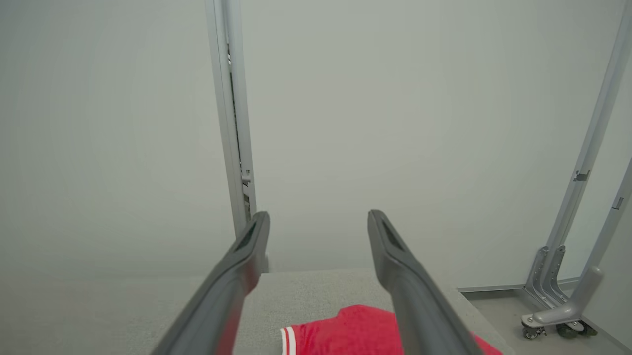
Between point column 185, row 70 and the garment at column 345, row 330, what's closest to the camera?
The garment at column 345, row 330, it seems.

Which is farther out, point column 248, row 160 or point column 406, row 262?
Point column 248, row 160 is deeper.

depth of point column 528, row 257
It's 81 centimeters away.

